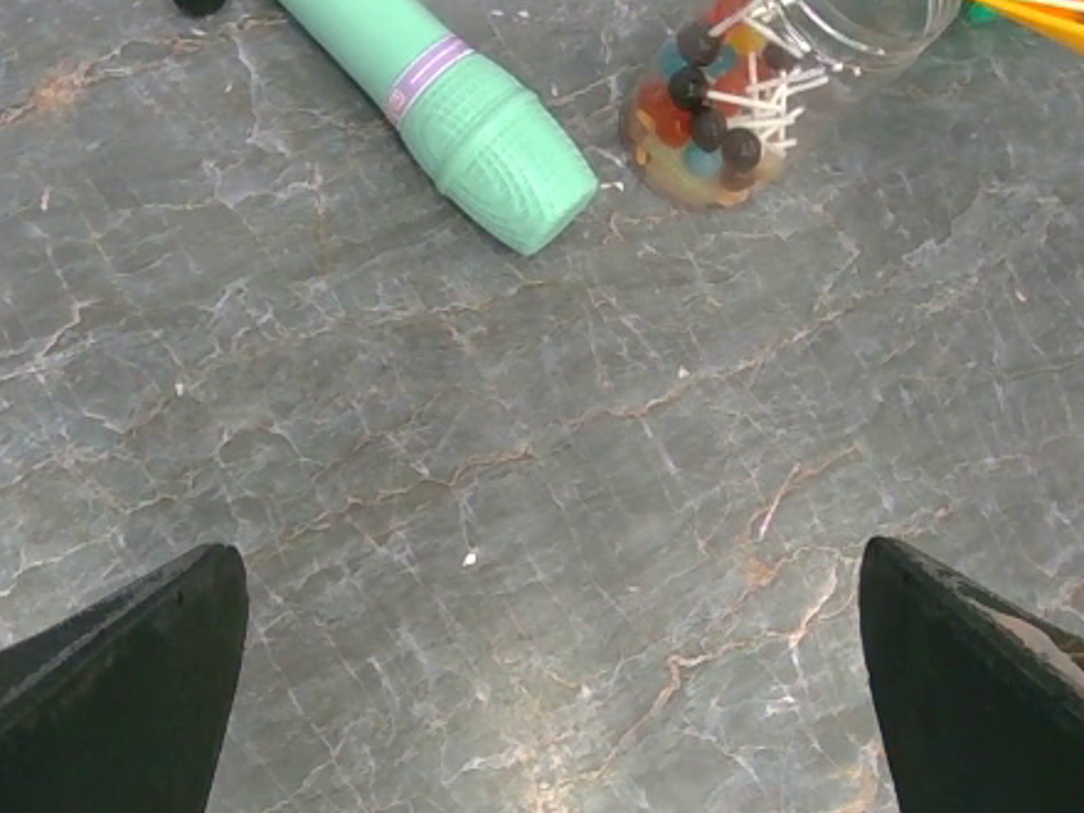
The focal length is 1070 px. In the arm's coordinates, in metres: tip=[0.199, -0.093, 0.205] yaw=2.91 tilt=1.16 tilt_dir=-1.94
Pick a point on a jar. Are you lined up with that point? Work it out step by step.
Jar: at (809, 23)
Spot straight below the gripper: (354, 647)
Error right in the image ≈ 0.107 m
Error up in the image ≈ 0.171 m
Image right, in the arm's axes = (cos(yaw), sin(yaw)) = (cos(2.91), sin(2.91)) = (-0.973, 0.230)
Image up, in the arm's axes = (-sin(yaw), cos(yaw)) = (-0.230, -0.973)
Move = error right × image right + error up × image up = 0.107 × (-0.973, 0.230) + 0.171 × (-0.230, -0.973) = (-0.143, -0.142) m
Target = tip + move = (0.199, -0.093) + (-0.143, -0.142) = (0.056, -0.235) m
Length of the move = √((-0.143)² + (-0.142)²) = 0.202 m
Lined up (within 0.02 m)? 0.202 ≥ 0.02, so no
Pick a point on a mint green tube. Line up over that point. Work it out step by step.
Mint green tube: at (489, 146)
Spot straight below the gripper: (354, 647)
Error right in the image ≈ 0.029 m
Error up in the image ≈ 0.155 m
Image right, in the arm's axes = (cos(yaw), sin(yaw)) = (cos(2.91), sin(2.91)) = (-0.973, 0.230)
Image up, in the arm's axes = (-sin(yaw), cos(yaw)) = (-0.230, -0.973)
Move = error right × image right + error up × image up = 0.029 × (-0.973, 0.230) + 0.155 × (-0.230, -0.973) = (-0.064, -0.144) m
Target = tip + move = (0.199, -0.093) + (-0.064, -0.144) = (0.135, -0.237) m
Length of the move = √((-0.064)² + (-0.144)²) = 0.158 m
Lined up before the move (within 0.02 m)? 0.158 ≥ 0.02, so no
